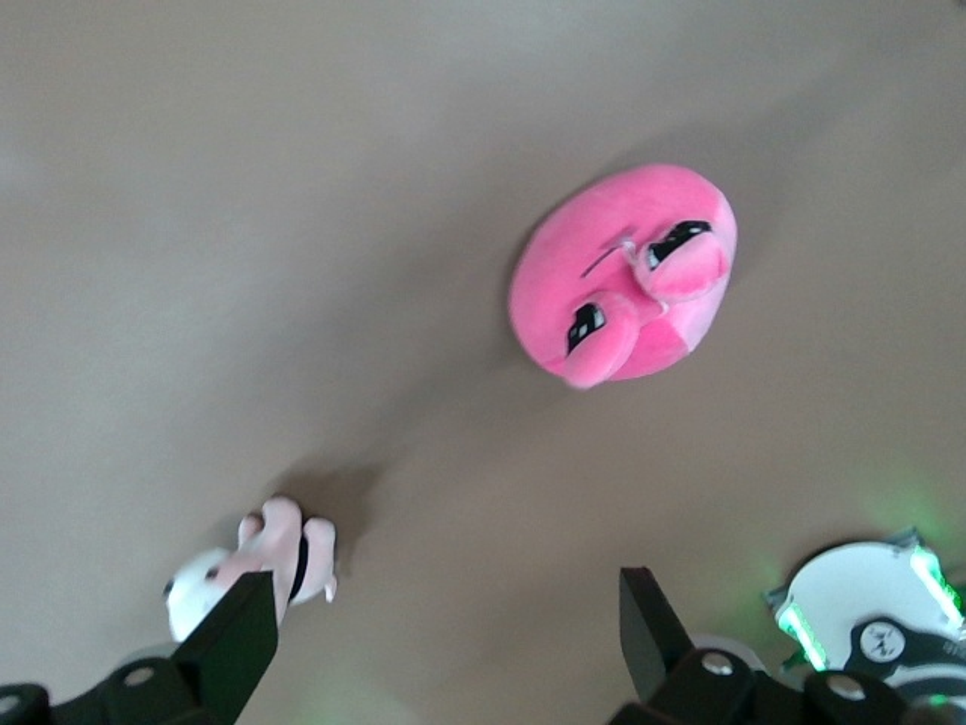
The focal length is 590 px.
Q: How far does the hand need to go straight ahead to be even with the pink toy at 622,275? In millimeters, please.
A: 232 mm
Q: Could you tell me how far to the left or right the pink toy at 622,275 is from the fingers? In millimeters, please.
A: Right by 103 mm
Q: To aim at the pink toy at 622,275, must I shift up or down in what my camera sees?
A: Up
